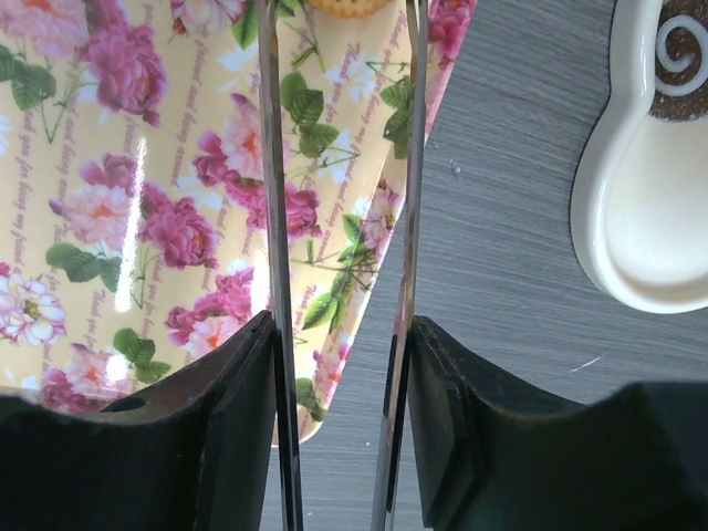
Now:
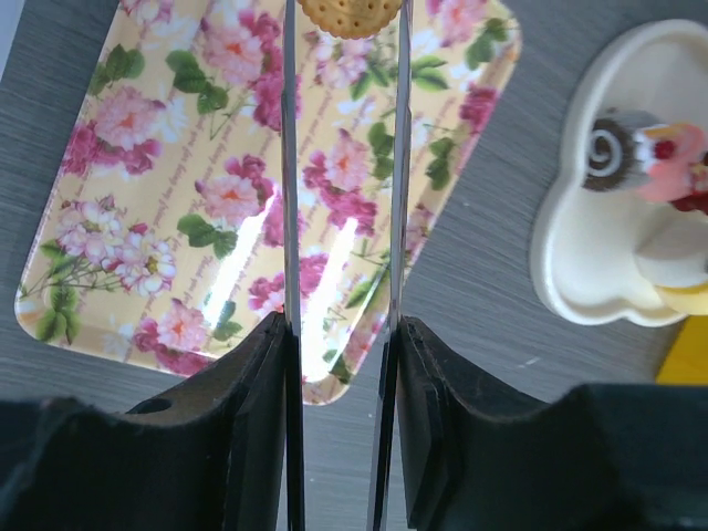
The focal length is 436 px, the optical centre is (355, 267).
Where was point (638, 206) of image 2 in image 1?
out of view
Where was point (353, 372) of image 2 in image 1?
[324, 406]
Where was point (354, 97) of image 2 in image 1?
[243, 43]
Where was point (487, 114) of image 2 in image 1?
[463, 28]
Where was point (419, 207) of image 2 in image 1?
[381, 186]
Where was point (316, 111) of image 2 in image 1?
[190, 74]
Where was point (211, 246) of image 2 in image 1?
[99, 278]
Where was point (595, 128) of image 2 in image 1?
[666, 18]
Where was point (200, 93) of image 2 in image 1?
[12, 80]
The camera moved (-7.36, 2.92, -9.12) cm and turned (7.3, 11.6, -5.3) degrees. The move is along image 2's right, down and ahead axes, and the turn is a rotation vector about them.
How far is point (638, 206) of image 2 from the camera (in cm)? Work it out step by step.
Match in image 1: out of view, so can't triangulate
Estimated depth ≈ 38.1 cm
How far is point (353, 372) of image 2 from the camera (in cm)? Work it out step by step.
Match in image 1: (324, 406)
Lens distortion: small
With the camera's turn undone = (324, 406) rotated by (-7.3, -11.6, 5.3) degrees = (212, 469)
Parallax in x = 212 - 353 = -141 px
Pixels from centre = 212 - 355 = -143 px
Depth = (focal length × move right - pixels from centre × move ahead) / parallax = (436 × (-7.36) - (-143) × (-9.12)) / (-141) = (-3208.96 - 1304.16) / (-141) = -4513.12 / (-141) = 32.0 cm
